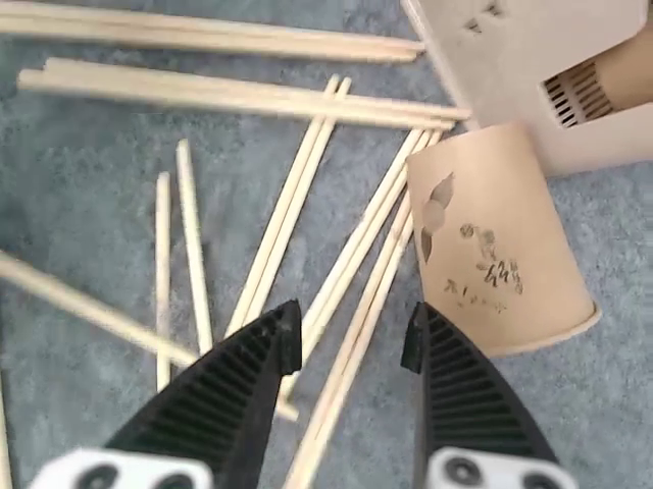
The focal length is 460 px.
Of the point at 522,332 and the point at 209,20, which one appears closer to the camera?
the point at 522,332

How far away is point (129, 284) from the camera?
0.200 meters

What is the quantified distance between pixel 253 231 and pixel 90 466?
0.150m

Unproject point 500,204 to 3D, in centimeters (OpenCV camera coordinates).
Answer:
(6.5, -1.6, 18.3)

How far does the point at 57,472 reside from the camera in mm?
70

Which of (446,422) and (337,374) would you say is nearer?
(446,422)

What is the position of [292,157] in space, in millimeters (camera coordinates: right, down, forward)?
(-21, -42, 220)

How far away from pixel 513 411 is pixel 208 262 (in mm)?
153

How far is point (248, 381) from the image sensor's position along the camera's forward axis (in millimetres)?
100

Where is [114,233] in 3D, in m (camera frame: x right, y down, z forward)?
(-0.095, -0.005, 0.199)

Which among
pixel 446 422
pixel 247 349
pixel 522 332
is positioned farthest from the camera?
pixel 522 332

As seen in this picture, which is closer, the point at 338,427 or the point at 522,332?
the point at 522,332

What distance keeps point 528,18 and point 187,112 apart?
0.483ft

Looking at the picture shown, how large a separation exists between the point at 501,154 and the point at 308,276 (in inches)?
4.02

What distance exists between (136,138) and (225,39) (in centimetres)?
6.1

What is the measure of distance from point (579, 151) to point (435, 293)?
86mm

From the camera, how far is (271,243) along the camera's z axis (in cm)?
21.6

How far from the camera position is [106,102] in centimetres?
19.7

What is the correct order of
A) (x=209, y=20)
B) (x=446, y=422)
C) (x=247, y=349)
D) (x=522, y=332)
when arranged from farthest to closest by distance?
(x=209, y=20), (x=522, y=332), (x=247, y=349), (x=446, y=422)

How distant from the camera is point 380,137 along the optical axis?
233 mm

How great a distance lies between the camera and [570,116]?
195mm

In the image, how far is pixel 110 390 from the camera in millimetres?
198

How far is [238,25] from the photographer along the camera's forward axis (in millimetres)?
211
